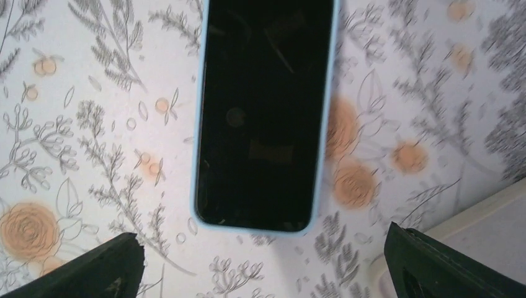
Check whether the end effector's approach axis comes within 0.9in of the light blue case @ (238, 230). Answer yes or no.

No

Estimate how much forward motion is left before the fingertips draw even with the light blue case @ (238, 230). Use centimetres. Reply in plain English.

Along the tool axis, the light blue case @ (238, 230) sits beyond the tool tip by 5.2cm.

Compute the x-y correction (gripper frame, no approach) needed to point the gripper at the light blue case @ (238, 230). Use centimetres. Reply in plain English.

To line the gripper up with the light blue case @ (238, 230) in its own frame, it should move 1.9cm to the left and 3.9cm down.

